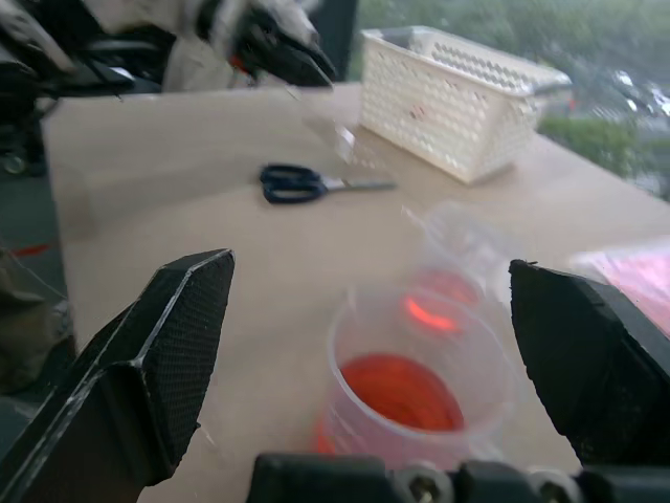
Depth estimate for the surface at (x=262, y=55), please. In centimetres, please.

Somewhere near 35.5 cm.

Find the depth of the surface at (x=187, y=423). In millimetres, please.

That's 74 mm.

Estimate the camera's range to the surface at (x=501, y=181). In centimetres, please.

That's 56.1 cm.

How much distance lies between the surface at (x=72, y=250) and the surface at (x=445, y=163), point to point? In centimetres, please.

I'd say 44.4 cm.

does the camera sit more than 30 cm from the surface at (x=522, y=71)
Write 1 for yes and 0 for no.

1

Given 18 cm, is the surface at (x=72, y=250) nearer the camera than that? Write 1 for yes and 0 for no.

0

